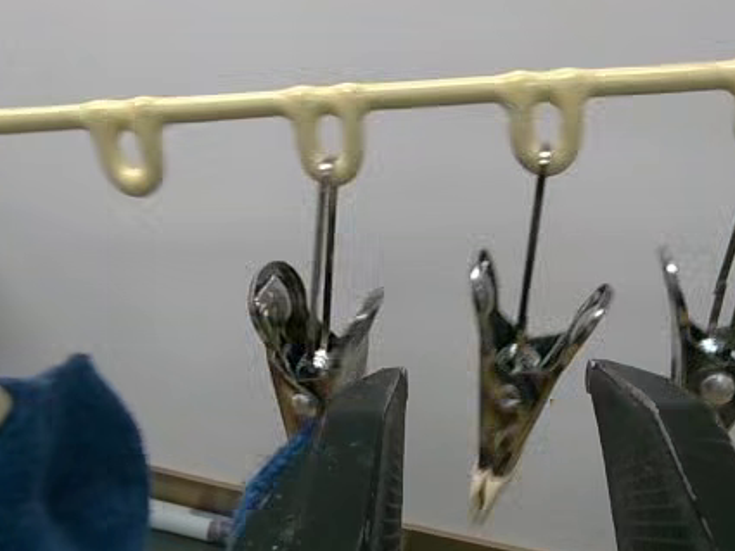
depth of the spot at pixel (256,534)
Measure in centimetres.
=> 6.7
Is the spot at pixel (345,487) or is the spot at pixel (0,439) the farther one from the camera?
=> spot at pixel (0,439)
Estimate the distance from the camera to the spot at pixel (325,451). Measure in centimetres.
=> 7.5
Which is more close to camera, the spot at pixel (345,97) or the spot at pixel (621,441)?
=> spot at pixel (621,441)
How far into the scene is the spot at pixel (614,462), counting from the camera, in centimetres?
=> 9.0
